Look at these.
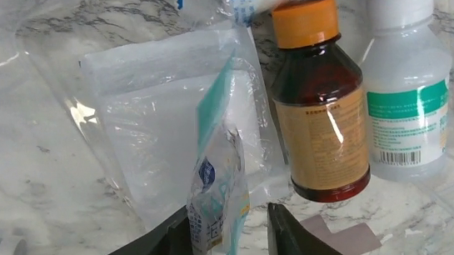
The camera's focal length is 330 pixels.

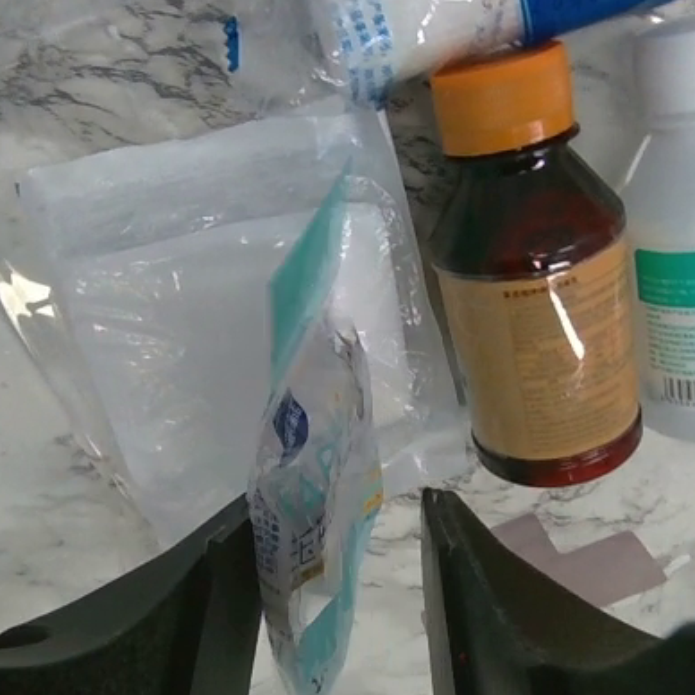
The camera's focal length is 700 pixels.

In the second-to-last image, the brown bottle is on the right.
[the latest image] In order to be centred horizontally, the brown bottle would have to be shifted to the left.
